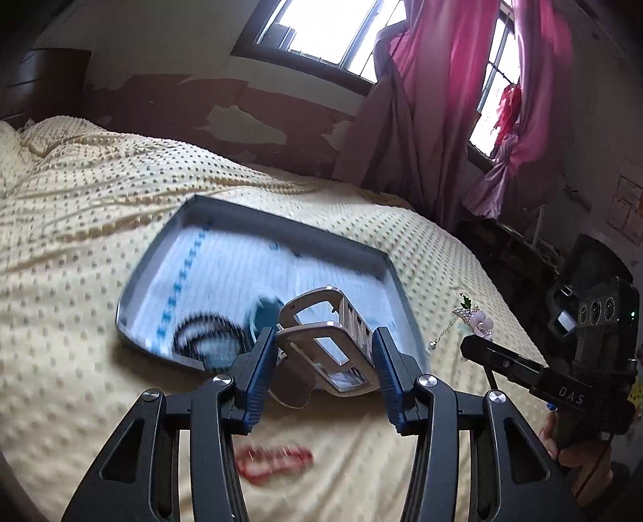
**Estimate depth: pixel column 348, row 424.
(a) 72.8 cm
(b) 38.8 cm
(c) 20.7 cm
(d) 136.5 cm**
(c)

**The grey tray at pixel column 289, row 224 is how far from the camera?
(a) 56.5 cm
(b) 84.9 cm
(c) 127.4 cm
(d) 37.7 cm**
(d)

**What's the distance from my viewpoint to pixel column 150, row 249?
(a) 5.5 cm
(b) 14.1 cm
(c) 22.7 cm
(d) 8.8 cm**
(c)

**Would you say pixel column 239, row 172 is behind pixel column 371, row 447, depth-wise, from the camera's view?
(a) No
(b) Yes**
(b)

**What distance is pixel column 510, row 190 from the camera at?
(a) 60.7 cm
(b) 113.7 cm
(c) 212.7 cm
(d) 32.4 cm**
(b)

